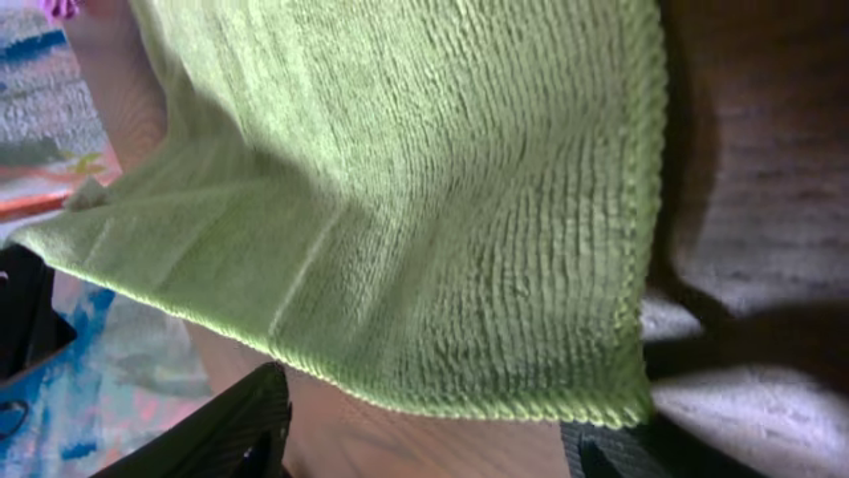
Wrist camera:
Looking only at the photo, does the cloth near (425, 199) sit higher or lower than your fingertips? In the photo, the cloth near (425, 199) appears higher than the fingertips.
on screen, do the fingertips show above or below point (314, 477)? In the picture, the fingertips are above point (314, 477).
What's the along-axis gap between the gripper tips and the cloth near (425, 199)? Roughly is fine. The cloth near (425, 199) is 3 cm ahead.
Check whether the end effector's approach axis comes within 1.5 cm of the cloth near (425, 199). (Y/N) N
